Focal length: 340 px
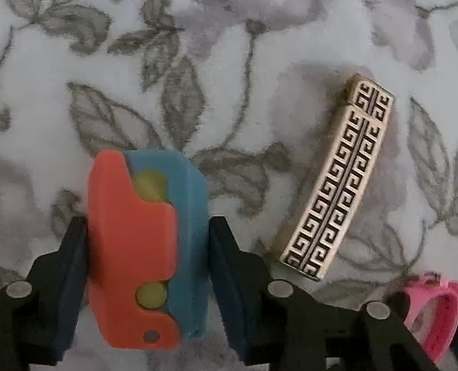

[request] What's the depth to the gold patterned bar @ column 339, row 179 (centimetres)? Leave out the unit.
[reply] 12.4
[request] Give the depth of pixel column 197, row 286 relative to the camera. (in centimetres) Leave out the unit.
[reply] 10.9
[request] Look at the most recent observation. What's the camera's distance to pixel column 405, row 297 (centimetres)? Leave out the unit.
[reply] 13.7
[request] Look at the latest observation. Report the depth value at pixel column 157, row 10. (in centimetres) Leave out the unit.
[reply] 13.2
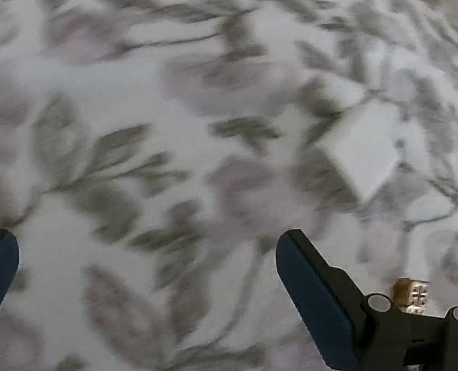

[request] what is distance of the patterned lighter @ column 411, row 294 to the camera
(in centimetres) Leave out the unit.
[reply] 19.1
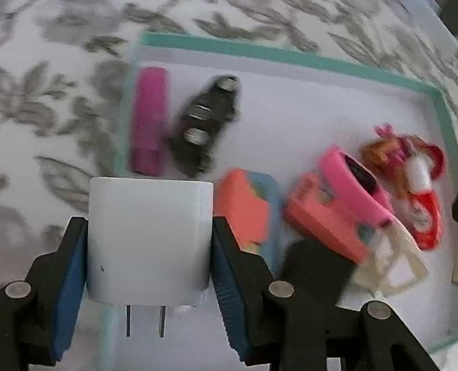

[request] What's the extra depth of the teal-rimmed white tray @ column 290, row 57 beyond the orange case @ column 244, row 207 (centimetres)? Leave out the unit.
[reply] 4.8
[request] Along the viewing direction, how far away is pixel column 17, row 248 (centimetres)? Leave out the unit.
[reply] 18.0
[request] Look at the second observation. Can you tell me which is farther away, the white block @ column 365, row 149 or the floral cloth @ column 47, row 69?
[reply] white block
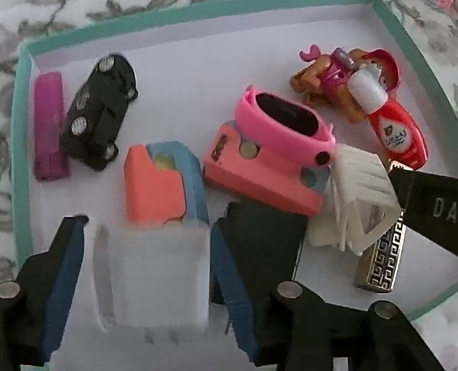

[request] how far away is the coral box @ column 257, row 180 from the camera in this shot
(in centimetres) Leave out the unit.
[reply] 18.3
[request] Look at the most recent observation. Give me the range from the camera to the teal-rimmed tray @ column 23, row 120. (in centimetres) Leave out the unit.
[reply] 18.0
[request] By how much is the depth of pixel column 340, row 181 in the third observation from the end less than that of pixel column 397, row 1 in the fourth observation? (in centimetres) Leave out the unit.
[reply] 9.9
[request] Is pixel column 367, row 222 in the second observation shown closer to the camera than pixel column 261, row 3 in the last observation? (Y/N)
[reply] Y
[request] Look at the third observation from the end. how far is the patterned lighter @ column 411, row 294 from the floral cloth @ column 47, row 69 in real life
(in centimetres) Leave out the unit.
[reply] 26.2
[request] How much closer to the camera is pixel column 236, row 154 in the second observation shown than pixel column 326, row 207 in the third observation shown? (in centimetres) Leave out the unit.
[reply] 4.0
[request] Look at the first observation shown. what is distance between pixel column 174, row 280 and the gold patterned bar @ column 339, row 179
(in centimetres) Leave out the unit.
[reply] 6.9
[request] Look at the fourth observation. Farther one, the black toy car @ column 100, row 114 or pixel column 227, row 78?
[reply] pixel column 227, row 78
